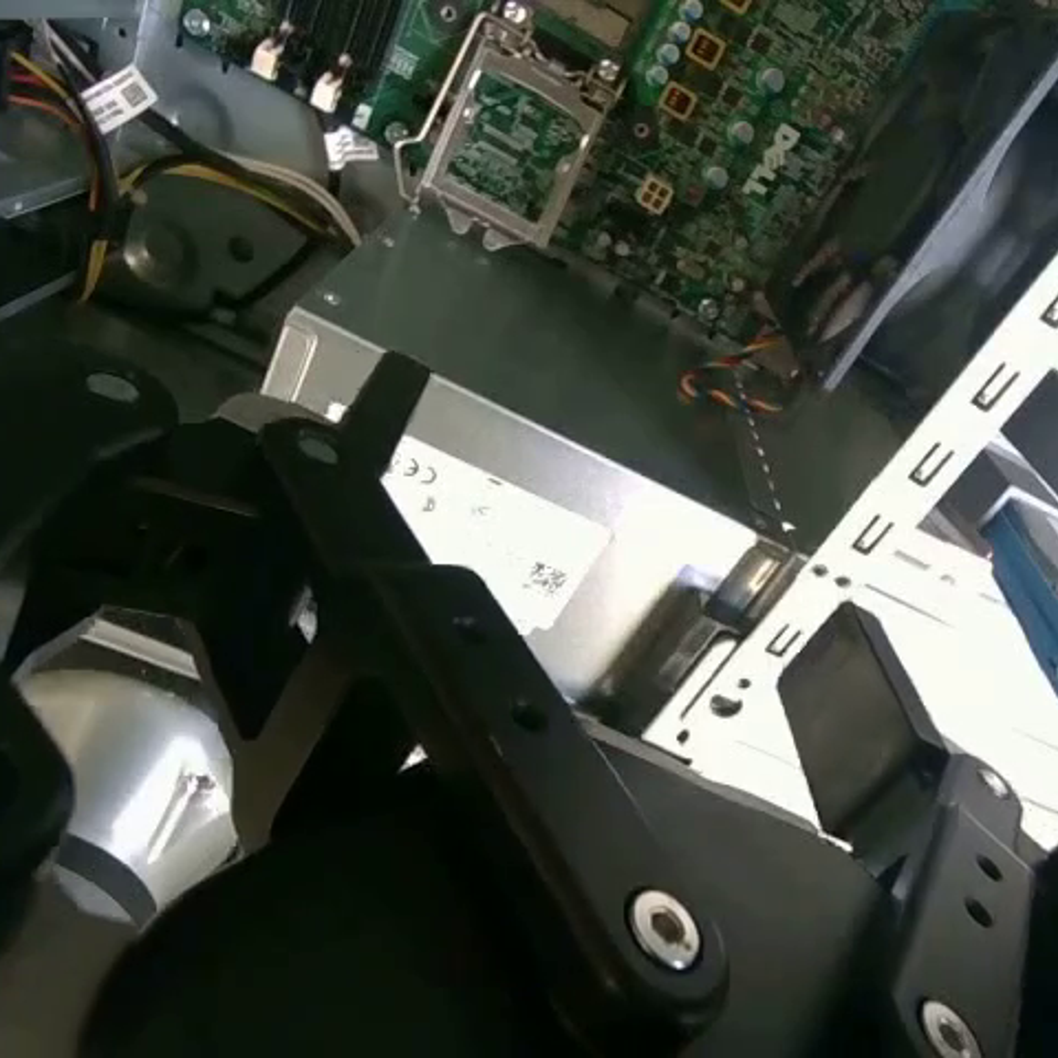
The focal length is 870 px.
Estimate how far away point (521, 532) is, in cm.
23.2
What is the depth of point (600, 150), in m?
0.313
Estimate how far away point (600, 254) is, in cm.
33.3
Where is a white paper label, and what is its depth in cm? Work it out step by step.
Pixel: (124, 93)
Edges: (93, 114), (145, 82)
Size in pixels = √((145 - 93)² + (114 - 82)²) = 61 px
True size ≈ 2.0 cm
Depth = focal length × true size / size in pixels = 870 × 2.0 / 61 = 28.5 cm
